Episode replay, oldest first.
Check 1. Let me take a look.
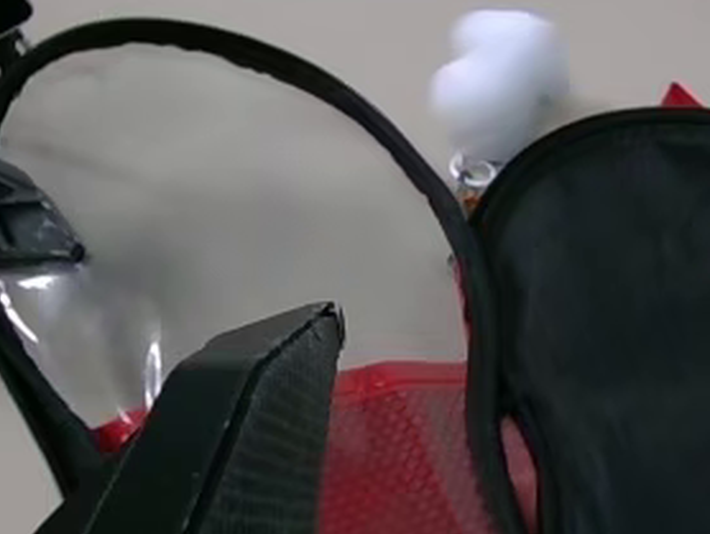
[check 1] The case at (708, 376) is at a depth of 332 mm.
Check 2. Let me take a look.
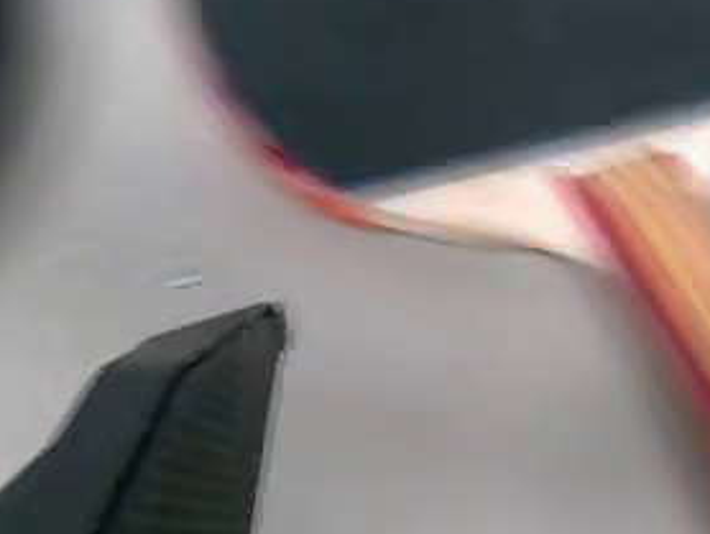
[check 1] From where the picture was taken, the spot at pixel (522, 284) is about 363 mm away.
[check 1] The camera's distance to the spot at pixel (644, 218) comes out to 384 mm.
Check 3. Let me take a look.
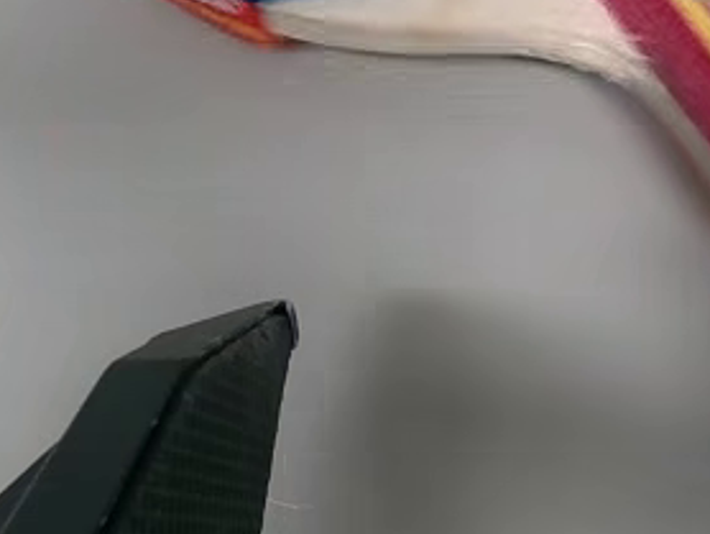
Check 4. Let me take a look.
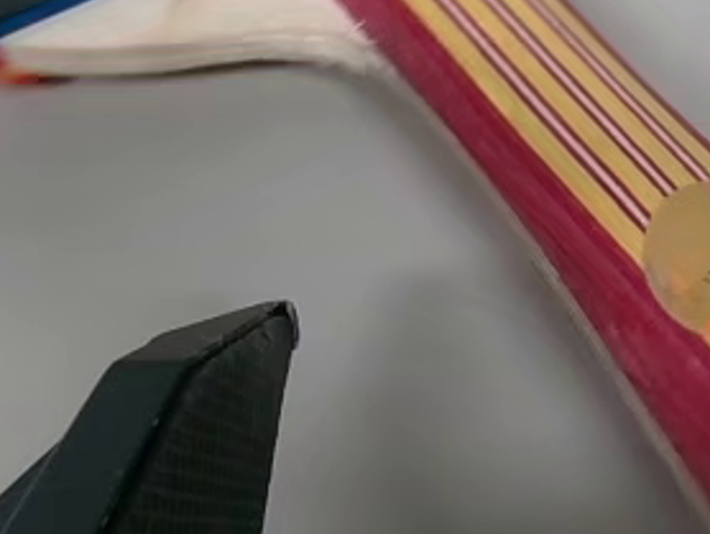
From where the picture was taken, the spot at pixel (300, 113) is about 151 mm away.
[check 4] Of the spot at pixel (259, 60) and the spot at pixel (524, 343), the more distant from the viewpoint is the spot at pixel (259, 60).
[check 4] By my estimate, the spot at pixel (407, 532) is 116 mm from the camera.
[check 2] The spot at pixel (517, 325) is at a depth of 201 mm.
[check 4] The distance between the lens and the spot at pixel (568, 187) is 120 mm.
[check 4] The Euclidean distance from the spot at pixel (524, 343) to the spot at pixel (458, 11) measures 46 mm.
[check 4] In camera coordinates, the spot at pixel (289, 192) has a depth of 144 mm.
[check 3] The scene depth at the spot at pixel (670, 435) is 117 mm.
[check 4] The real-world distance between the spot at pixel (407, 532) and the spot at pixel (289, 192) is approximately 52 mm.
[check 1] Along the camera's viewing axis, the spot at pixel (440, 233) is 398 mm out.
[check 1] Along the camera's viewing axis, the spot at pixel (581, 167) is 401 mm out.
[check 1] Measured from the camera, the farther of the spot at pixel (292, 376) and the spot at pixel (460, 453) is the spot at pixel (460, 453).
